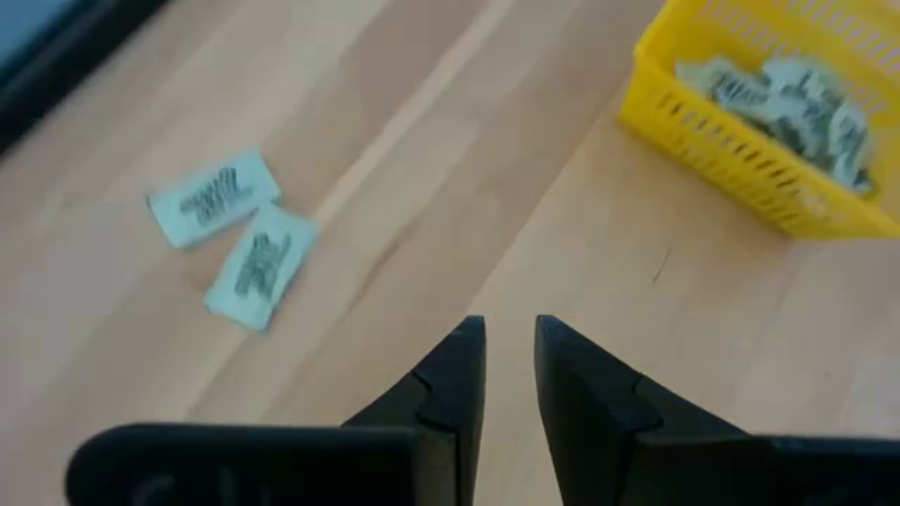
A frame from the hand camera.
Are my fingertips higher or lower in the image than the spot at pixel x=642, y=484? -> higher
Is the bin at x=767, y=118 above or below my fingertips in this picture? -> above
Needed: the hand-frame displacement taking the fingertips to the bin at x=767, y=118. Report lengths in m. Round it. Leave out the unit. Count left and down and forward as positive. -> (-0.16, -0.04, 0.16)
